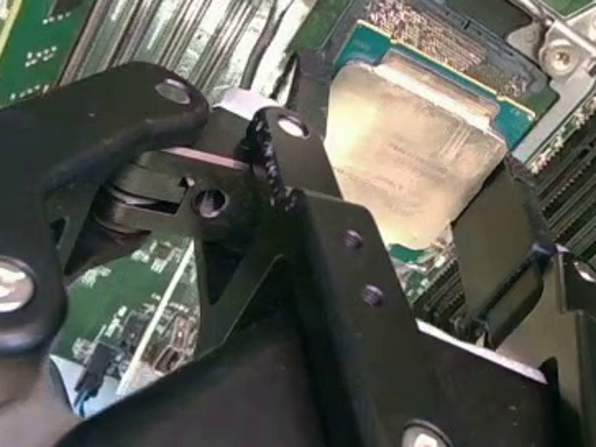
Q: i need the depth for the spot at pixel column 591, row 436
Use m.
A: 0.075 m
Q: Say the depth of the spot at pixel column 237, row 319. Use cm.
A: 9.6 cm
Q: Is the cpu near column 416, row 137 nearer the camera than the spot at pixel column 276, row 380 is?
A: nope
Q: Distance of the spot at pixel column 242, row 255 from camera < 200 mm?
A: yep
